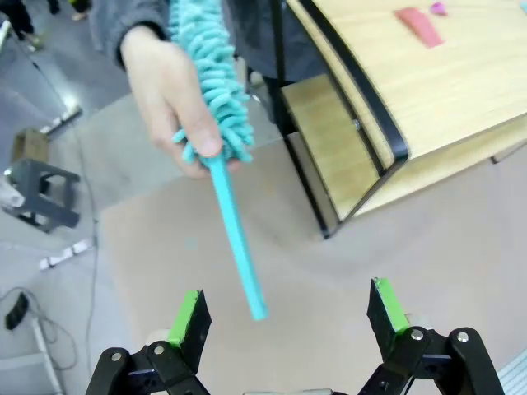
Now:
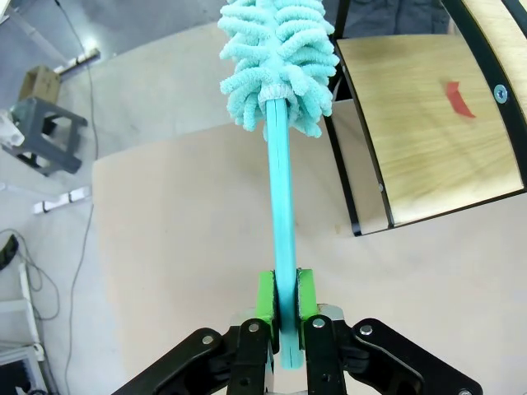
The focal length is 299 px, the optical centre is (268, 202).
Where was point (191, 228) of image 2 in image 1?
[192, 254]
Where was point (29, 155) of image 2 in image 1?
[28, 215]
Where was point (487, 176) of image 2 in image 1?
[415, 171]
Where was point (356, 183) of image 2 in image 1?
[321, 197]
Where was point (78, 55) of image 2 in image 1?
[62, 114]
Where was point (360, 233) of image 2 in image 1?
[328, 235]
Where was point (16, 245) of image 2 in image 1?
[27, 302]
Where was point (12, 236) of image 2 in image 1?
[21, 294]
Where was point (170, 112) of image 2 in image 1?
[156, 159]
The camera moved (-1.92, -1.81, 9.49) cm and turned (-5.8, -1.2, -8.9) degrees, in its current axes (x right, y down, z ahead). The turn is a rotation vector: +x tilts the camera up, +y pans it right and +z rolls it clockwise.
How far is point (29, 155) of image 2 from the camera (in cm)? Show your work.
Match in image 1: (28, 215)
Lens distortion: too large to triangulate
Depth by eye ~ 132.1 cm
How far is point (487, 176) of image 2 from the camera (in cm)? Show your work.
Match in image 1: (415, 171)
Lens distortion: too large to triangulate
Depth by eye ~ 24.5 cm
